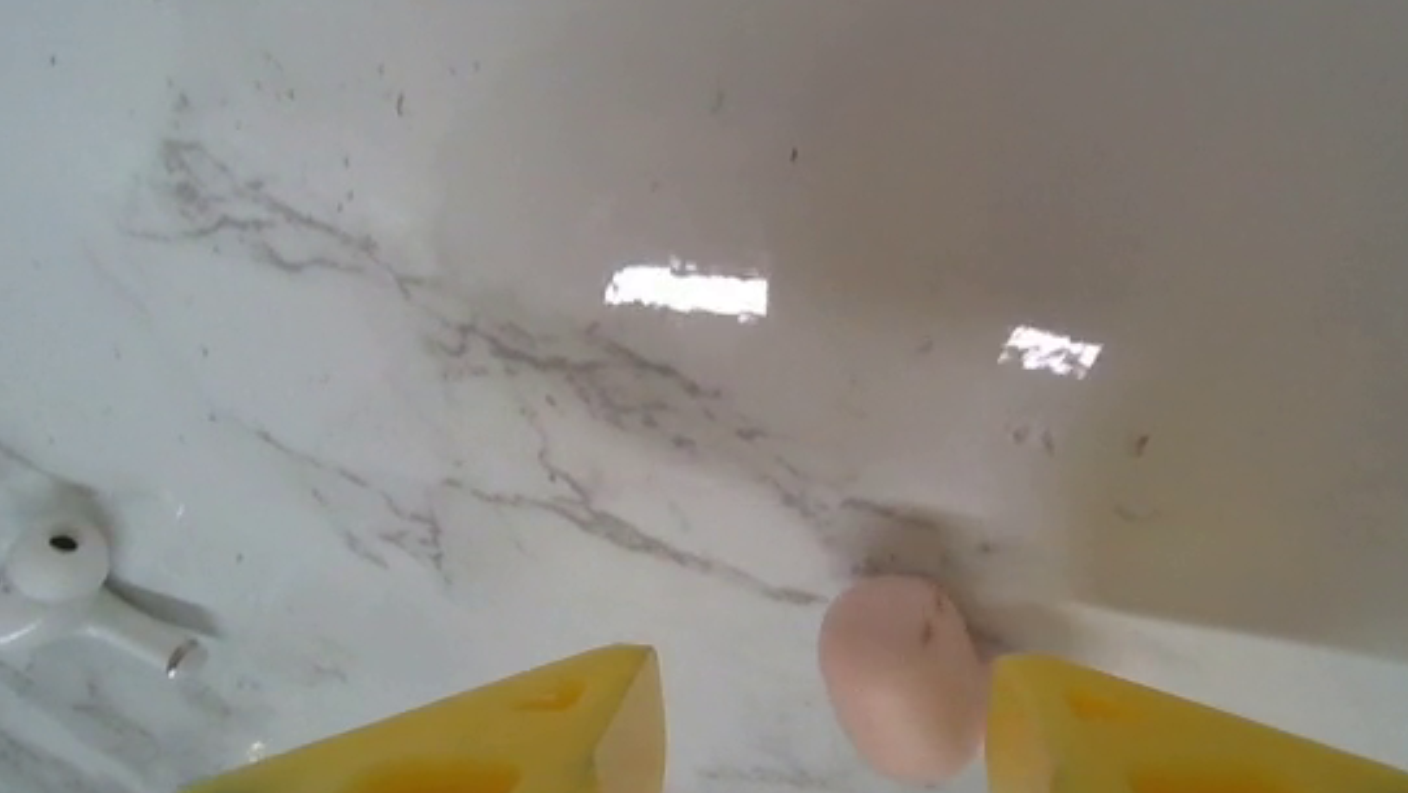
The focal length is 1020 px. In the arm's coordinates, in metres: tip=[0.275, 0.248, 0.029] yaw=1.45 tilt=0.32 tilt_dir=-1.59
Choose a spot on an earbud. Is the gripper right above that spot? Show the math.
Earbud: at (50, 594)
Where the gripper would land: (858, 626)
Offset right in the picture ≈ -0.120 m
Offset up in the picture ≈ -0.030 m (measured in the arm's xy plane; from this camera angle, the point appears above the landing spot)
Picture right, in the arm's axes = (cos(yaw), sin(yaw)) = (cos(1.45), sin(1.45)) = (0.121, 0.993)
Picture up, in the arm's axes = (-sin(yaw), cos(yaw)) = (-0.993, 0.121)
Move = offset right × picture right + offset up × picture up = -0.120 × (0.121, 0.993) + (-0.030) × (-0.993, 0.121) = (0.015, -0.123) m
New position = tip + move = (0.275, 0.248) + (0.015, -0.123) = (0.290, 0.125) m
Distance to move = √(0.015² + (-0.123)²) = 0.124 m
Lined up (within 0.02 m)? 0.124 ≥ 0.02, so no
